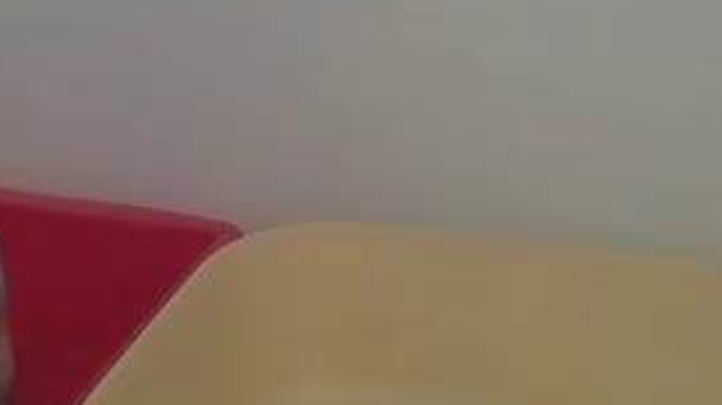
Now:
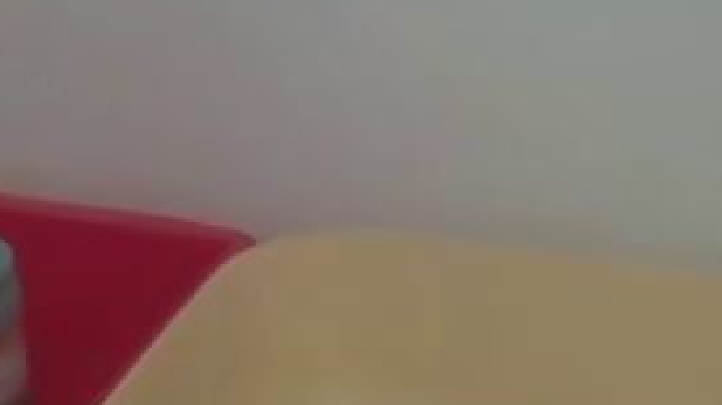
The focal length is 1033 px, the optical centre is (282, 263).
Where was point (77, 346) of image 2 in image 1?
[63, 339]
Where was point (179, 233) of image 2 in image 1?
[165, 225]
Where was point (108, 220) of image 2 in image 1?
[94, 212]
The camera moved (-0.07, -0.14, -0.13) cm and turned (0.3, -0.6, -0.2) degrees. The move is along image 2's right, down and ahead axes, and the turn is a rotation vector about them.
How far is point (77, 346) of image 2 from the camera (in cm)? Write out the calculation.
In image 1: (63, 339)
Lens distortion: small
Without the rotation = (63, 339) rotated by (-0.3, 0.6, 0.2) degrees = (74, 344)
Shift in x = 74 - 77 = -3 px, too small to triangulate
Depth by eye ≈ 44.8 cm
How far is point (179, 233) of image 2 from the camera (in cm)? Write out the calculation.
In image 1: (165, 225)
Lens distortion: small
Without the rotation = (165, 225) rotated by (-0.3, 0.6, 0.2) degrees = (176, 230)
Shift in x = 176 - 179 = -3 px, too small to triangulate
Depth by eye ≈ 41.7 cm
